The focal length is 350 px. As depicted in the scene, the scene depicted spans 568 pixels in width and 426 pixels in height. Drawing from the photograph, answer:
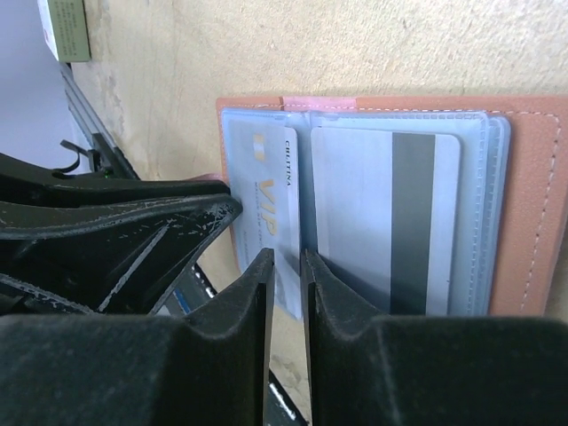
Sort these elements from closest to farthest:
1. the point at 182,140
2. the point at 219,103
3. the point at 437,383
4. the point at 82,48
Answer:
the point at 437,383, the point at 219,103, the point at 182,140, the point at 82,48

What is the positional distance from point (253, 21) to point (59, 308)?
146 mm

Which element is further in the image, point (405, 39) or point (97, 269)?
point (97, 269)

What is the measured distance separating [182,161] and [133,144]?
130mm

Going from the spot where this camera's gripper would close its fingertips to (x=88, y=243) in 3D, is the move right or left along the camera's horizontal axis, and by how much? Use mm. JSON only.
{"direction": "left", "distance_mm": 86}

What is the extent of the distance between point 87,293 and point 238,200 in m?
0.081

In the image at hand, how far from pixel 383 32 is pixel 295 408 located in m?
0.205

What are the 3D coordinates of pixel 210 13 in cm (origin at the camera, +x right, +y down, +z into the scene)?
(-4.0, -10.2, 17.3)

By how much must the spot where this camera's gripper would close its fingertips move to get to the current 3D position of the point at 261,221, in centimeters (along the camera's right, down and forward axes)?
(-1.2, -1.4, 1.6)

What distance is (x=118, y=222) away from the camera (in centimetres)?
14.9

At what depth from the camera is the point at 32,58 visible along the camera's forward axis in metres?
0.519

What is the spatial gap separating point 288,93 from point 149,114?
7.37 inches

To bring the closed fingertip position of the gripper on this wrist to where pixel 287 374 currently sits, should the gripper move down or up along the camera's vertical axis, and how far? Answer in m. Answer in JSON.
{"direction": "down", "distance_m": 0.078}

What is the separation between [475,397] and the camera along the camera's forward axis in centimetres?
3.0

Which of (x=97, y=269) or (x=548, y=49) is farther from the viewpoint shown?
(x=97, y=269)

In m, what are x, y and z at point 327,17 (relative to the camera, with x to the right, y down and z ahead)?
(0.013, -0.067, 0.116)

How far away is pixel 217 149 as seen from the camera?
0.668ft

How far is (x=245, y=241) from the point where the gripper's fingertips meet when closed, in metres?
0.043

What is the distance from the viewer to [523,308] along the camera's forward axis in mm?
87

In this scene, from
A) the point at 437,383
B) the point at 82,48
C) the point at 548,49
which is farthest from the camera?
the point at 82,48

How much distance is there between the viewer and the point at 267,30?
14.2 centimetres

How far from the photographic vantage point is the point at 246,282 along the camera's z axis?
103mm

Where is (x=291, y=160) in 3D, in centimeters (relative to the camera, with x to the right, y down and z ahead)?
(0.1, -2.2, 13.4)

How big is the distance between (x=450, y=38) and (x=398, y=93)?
0.020m

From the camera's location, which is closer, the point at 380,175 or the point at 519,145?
the point at 519,145

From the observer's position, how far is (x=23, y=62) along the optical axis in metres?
0.516

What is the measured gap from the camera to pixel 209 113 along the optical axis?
20.2 centimetres
